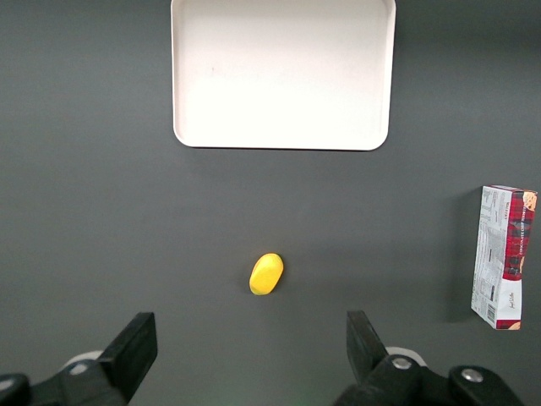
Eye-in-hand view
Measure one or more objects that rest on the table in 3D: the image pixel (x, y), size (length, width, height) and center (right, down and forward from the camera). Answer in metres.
red white cookie box: [507, 214]; [0.233, 0.043, 0.089]; [0.394, 0.089, 0.560] m
yellow mango: [266, 272]; [0.080, 0.048, 0.043]; [-0.009, 0.129, 0.606] m

